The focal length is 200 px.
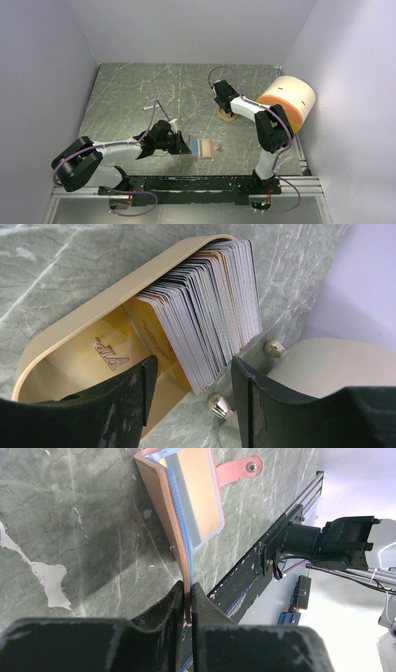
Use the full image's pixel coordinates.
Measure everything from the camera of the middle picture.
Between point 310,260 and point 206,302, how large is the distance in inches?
10.83

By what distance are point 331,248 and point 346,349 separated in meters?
0.219

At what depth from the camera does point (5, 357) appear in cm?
12.4

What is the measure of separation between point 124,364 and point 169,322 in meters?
0.073

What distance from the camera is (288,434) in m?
0.057

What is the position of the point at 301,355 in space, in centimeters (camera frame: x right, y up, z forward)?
(13.2, -2.7, 26.8)

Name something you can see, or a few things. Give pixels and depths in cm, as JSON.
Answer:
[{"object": "tan tray", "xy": [93, 317], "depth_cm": 10.8}]

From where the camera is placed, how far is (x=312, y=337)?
16.96 inches

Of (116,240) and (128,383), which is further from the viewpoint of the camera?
(116,240)

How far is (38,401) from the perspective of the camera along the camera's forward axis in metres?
0.131

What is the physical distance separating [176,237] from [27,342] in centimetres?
13.2

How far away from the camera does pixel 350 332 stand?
1.271ft

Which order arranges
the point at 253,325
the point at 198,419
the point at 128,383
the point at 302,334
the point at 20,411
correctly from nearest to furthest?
the point at 20,411 → the point at 128,383 → the point at 253,325 → the point at 198,419 → the point at 302,334

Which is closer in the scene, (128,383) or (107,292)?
(128,383)

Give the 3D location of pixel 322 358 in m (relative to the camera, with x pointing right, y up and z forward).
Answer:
(0.146, -0.028, 0.242)

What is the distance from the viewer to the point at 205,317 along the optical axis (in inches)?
5.44

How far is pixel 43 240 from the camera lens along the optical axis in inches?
4.66

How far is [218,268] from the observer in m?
0.132
